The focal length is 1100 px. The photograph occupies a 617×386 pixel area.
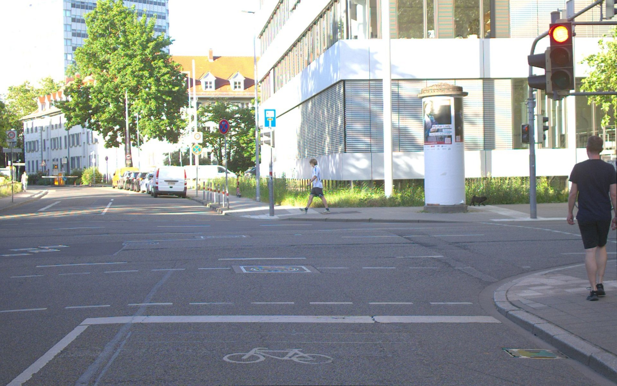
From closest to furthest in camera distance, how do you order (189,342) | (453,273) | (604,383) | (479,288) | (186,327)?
(604,383), (189,342), (186,327), (479,288), (453,273)

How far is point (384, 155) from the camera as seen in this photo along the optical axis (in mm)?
47051

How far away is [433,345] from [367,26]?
4278 centimetres

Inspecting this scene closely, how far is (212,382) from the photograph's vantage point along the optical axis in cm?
811

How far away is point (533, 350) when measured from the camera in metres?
9.87

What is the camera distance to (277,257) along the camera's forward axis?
19139 mm

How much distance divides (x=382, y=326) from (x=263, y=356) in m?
2.26

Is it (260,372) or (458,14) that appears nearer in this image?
(260,372)

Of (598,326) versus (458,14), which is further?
(458,14)

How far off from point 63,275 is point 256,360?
316 inches

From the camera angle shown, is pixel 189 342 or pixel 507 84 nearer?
pixel 189 342

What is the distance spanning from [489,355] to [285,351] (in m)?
1.80

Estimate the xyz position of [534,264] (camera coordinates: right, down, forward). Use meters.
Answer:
(3.67, 1.20, 17.67)

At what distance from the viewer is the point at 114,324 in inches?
441

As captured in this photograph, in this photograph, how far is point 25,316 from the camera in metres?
12.1

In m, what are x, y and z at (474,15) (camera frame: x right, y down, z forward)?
(8.11, -8.28, 53.04)

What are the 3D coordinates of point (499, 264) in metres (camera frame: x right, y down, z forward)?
(3.12, 1.21, 17.78)

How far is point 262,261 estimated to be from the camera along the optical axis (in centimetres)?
1836

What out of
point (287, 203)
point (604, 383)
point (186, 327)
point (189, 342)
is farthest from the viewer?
point (287, 203)

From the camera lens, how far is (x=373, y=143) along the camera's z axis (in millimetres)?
47133

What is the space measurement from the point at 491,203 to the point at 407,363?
31.3 metres

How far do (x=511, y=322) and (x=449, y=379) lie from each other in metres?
3.52

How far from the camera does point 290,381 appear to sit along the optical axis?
8319 millimetres
